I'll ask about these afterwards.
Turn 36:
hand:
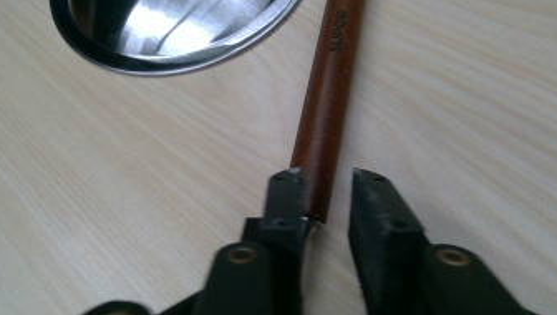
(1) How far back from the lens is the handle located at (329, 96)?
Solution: 5.1 inches
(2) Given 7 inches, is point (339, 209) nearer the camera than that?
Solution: yes
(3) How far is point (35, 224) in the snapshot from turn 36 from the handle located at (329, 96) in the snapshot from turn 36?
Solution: 5.4 inches
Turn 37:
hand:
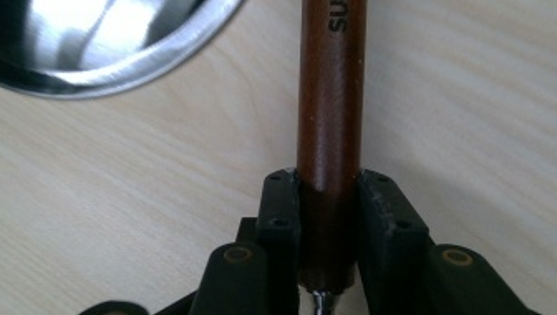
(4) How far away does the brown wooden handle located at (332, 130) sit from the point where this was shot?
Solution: 3.4 inches
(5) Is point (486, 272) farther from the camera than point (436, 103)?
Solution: no
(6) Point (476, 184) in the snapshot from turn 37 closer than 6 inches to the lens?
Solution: yes
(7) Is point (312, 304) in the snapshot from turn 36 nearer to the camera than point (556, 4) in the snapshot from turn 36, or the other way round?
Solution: point (312, 304) in the snapshot from turn 36
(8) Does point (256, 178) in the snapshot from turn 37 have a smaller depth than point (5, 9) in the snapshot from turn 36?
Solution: yes
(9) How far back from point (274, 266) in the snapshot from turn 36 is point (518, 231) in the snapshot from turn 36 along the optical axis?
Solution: 2.1 inches
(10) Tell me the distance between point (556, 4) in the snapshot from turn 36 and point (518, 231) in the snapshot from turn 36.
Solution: 4.2 inches
